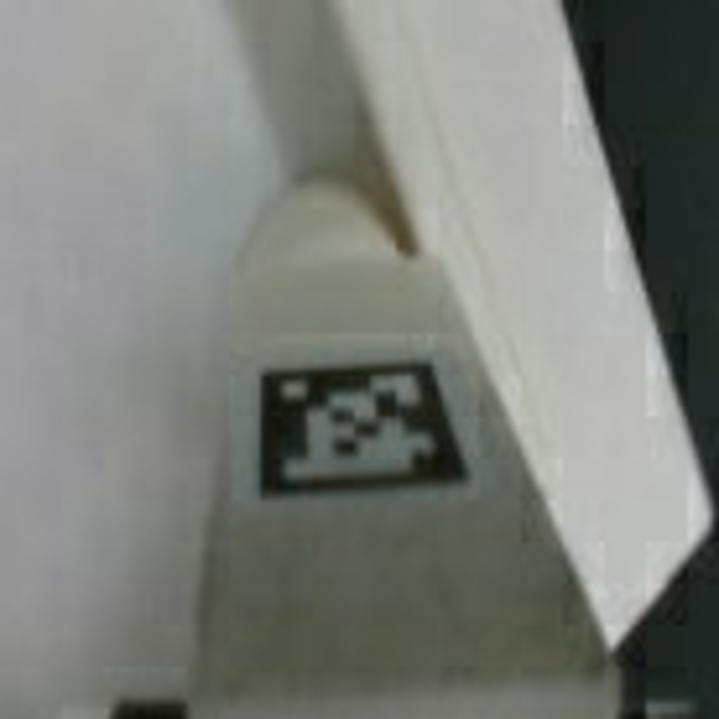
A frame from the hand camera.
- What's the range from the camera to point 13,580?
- 14.9 cm from the camera.
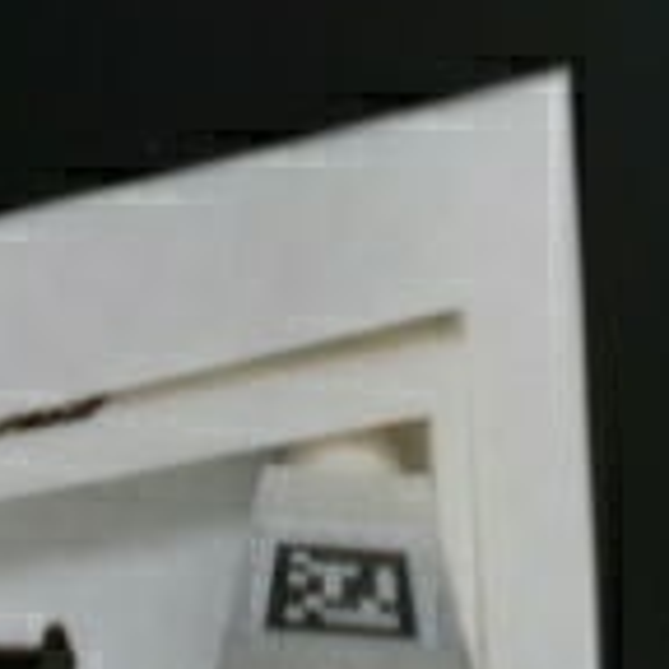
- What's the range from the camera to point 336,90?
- 15.5 cm from the camera.
